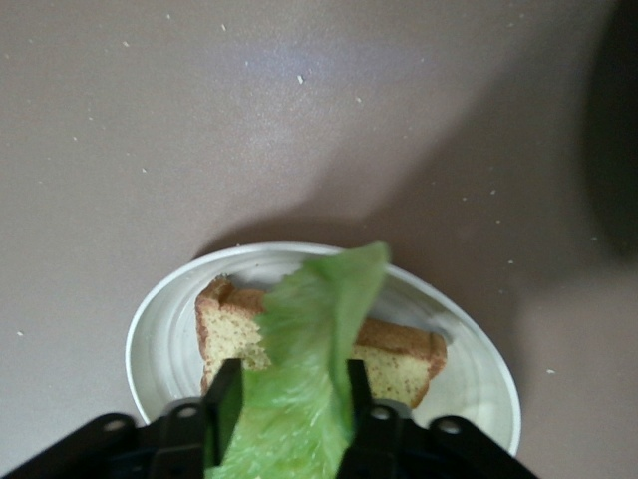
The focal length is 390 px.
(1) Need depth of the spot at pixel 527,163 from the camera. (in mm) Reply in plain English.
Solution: The range from the camera to the spot at pixel 527,163 is 145 mm.
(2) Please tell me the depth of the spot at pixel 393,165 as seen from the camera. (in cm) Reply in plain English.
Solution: The estimated depth of the spot at pixel 393,165 from the camera is 15.7 cm.
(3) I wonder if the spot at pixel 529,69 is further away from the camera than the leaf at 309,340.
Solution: No.
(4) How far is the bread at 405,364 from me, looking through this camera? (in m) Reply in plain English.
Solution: The range from the camera to the bread at 405,364 is 0.170 m.
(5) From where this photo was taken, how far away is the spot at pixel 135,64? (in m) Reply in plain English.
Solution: The camera is separated from the spot at pixel 135,64 by 0.160 m.
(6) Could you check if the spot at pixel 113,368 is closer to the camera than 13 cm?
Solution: No.
